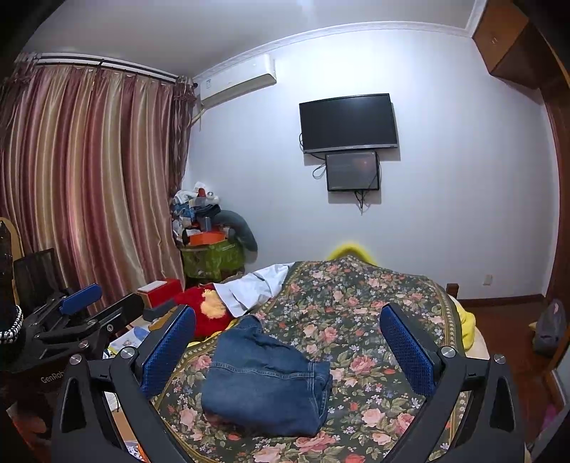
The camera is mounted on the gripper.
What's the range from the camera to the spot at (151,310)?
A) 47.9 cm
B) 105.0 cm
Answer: B
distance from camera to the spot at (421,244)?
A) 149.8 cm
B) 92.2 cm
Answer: A
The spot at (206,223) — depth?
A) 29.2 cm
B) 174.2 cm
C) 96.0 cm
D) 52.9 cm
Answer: B
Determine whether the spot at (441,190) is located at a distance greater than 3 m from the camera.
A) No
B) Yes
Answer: A
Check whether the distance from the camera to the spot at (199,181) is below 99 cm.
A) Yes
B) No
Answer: B
